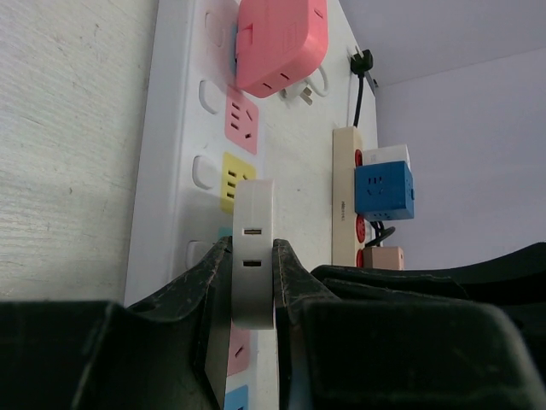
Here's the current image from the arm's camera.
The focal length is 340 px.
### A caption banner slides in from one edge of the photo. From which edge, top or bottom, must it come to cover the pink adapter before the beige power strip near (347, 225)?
top

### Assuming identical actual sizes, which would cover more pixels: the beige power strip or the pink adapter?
the pink adapter

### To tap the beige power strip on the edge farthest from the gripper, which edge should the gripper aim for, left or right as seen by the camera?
right

